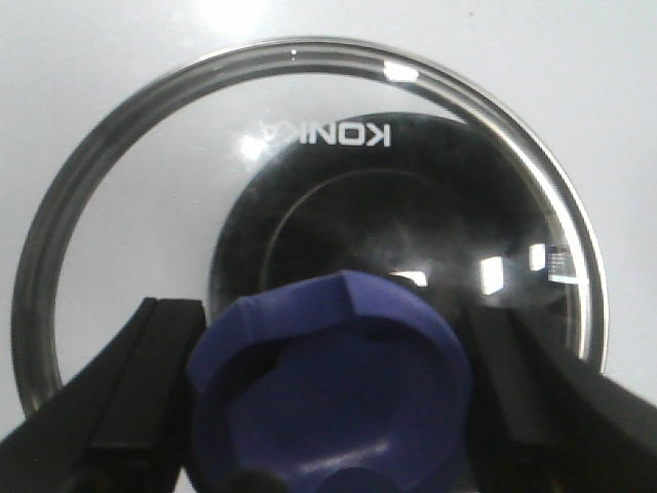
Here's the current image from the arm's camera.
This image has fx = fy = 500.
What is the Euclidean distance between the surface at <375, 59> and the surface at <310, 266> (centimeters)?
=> roughly 11.6cm
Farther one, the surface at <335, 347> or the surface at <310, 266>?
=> the surface at <310, 266>
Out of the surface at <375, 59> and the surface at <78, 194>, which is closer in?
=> the surface at <78, 194>
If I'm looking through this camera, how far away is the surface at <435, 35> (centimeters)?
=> roughly 31.0cm
